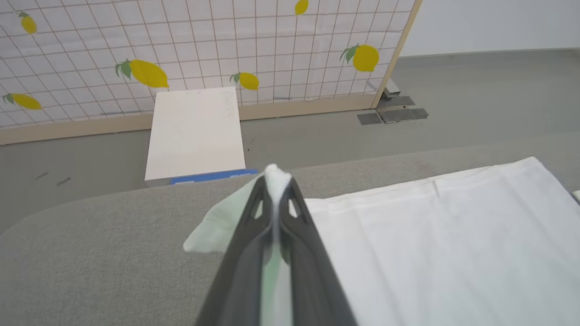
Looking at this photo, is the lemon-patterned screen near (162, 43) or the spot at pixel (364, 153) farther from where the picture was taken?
The spot at pixel (364, 153).
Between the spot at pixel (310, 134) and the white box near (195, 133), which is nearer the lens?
The white box near (195, 133).
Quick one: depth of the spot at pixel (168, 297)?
238mm.
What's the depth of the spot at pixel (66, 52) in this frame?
572mm.
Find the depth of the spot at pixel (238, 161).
614mm.
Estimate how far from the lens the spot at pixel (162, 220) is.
288mm.
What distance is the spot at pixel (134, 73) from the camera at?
658mm.
